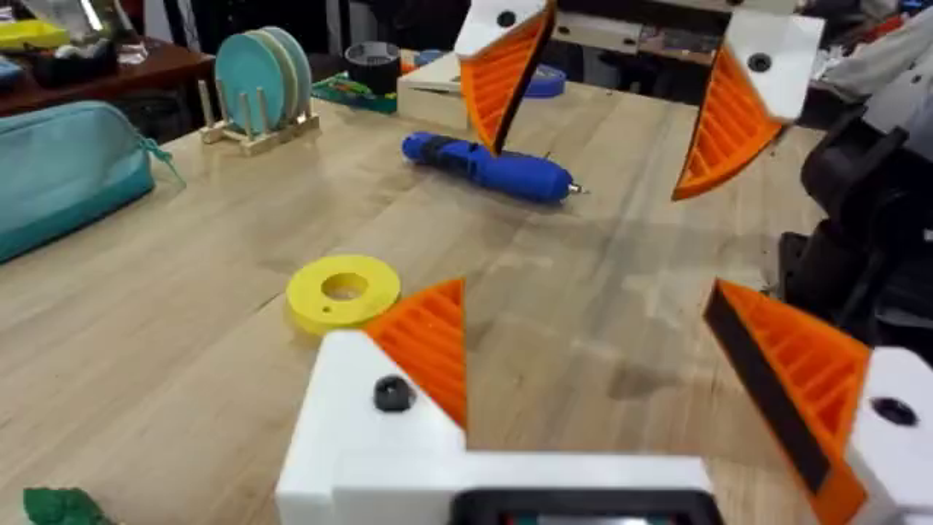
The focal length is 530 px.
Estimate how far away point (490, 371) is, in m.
0.381
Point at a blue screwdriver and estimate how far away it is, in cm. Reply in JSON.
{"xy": [529, 177], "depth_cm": 56.5}
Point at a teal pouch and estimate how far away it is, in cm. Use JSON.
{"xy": [76, 150], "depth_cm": 48.8}
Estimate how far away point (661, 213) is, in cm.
58.4
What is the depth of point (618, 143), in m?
0.736
